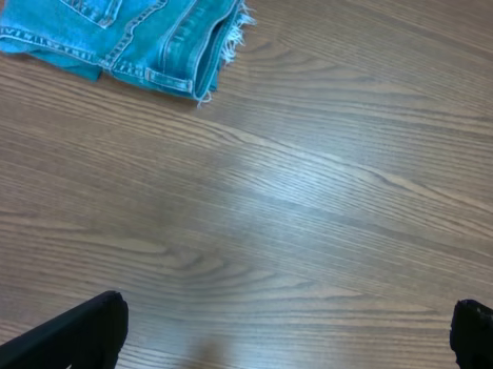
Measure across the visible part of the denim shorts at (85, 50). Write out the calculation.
Physical size ≈ 24.9 cm
Opposite edges: (1, 50), (234, 50)
Size in pixels = 234 − 1 = 233 px
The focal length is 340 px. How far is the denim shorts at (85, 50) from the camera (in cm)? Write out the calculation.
Distance = focal length × physical size ÷ size in pixels = 340 × 24.9 ÷ 233 = 36.3 cm
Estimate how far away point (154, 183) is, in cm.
41.0
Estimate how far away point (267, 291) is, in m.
0.427
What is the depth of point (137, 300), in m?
0.402
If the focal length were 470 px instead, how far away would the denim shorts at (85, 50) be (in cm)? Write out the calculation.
Distance = focal length × physical size ÷ size in pixels = 470 × 24.9 ÷ 233 = 50.2 cm
